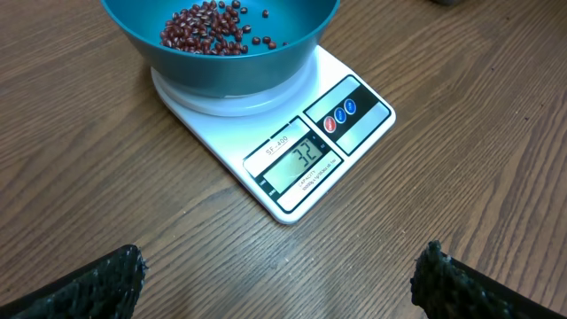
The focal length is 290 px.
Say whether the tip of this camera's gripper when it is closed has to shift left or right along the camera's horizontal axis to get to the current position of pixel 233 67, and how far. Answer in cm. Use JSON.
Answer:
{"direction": "left", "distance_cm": 3.0}

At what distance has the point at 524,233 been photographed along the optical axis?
0.24m

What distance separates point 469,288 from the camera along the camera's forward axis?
0.07 metres

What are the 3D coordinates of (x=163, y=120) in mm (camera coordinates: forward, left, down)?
(260, 110, -36)

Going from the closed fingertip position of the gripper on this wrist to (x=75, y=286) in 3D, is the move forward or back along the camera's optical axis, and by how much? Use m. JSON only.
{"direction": "back", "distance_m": 0.029}

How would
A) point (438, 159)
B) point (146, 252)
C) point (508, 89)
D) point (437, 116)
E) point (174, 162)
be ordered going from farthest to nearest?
1. point (508, 89)
2. point (437, 116)
3. point (438, 159)
4. point (174, 162)
5. point (146, 252)

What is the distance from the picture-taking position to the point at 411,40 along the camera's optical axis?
336 mm

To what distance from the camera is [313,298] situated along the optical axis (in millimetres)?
206

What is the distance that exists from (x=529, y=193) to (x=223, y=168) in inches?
10.87

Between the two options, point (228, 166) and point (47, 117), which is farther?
point (47, 117)

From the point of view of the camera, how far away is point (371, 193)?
0.806 ft

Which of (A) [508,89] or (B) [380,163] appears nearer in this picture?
(B) [380,163]

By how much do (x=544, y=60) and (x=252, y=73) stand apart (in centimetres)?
37.2

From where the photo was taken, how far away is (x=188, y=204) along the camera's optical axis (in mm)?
228

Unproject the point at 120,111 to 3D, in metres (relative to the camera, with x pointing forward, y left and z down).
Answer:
(0.261, 0.150, -0.045)

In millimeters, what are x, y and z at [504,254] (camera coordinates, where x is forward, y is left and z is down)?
(233, -180, 77)

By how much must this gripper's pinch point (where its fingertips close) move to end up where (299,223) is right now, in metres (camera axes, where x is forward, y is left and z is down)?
(0.133, -0.012, 0.016)

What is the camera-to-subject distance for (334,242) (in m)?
0.23

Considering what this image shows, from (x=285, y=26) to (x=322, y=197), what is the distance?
0.527ft

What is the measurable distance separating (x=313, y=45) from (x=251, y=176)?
105 mm

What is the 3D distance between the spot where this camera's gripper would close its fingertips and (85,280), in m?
0.05

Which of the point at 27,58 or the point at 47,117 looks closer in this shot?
the point at 47,117

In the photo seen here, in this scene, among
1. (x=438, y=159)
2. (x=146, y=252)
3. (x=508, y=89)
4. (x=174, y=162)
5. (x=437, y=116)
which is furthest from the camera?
(x=508, y=89)

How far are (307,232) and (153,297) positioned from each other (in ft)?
0.39

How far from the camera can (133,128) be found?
25.4 cm

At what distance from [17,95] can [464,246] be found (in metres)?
0.41

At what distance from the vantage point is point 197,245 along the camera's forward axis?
0.21 m
